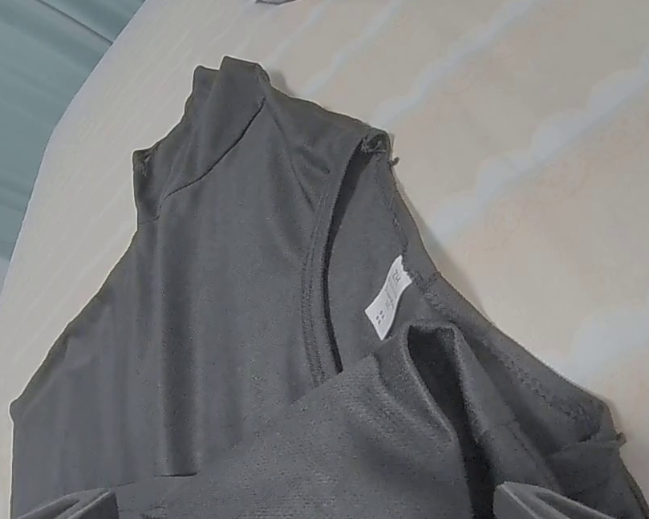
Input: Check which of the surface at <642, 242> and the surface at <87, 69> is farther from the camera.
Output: surface at <87, 69>
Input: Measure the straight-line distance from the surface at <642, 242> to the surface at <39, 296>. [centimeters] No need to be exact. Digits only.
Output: 74
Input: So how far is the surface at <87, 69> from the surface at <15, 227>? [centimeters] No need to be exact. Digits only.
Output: 118
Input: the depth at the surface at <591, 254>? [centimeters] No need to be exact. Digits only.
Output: 13
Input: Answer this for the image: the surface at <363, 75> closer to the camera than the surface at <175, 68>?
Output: yes
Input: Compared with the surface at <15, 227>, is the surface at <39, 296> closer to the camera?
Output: yes
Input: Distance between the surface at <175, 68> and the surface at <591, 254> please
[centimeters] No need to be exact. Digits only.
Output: 54
